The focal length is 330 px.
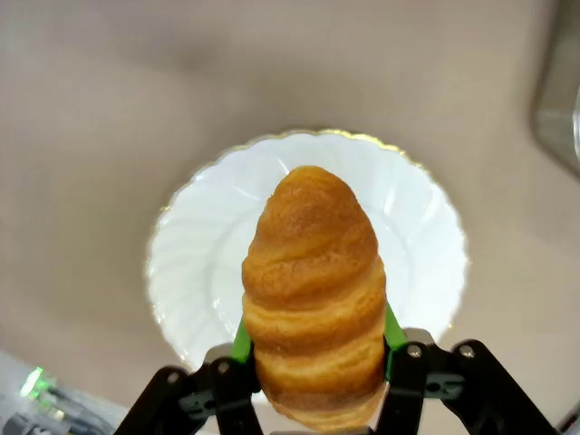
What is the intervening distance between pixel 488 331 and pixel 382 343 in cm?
23.9

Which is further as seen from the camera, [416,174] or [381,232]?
[381,232]

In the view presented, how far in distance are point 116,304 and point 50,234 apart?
79 millimetres

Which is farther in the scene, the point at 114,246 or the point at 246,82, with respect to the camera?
the point at 114,246

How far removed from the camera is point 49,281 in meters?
0.23

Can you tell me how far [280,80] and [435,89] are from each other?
97mm

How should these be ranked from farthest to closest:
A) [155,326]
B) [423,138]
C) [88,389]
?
[88,389] → [155,326] → [423,138]

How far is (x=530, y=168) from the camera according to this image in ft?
0.67

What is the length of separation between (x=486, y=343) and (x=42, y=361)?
475 millimetres

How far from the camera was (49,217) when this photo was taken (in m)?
0.21

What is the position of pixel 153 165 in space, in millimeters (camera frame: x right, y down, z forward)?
(-87, -36, 195)

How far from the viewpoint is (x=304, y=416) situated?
0.342ft

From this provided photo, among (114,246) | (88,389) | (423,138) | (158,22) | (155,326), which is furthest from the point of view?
(88,389)

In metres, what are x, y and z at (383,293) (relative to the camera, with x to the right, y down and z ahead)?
(0.032, 0.024, 0.106)

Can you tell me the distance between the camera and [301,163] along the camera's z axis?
186 mm

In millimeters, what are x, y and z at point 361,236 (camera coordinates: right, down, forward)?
(22, 5, 100)

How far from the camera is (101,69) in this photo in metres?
0.17

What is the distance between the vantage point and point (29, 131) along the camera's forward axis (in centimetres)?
17.9

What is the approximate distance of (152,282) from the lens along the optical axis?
0.21 metres

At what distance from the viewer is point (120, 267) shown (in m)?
0.22

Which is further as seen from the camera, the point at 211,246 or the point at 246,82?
the point at 211,246

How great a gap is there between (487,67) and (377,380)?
201mm

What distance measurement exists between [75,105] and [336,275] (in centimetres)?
19.8
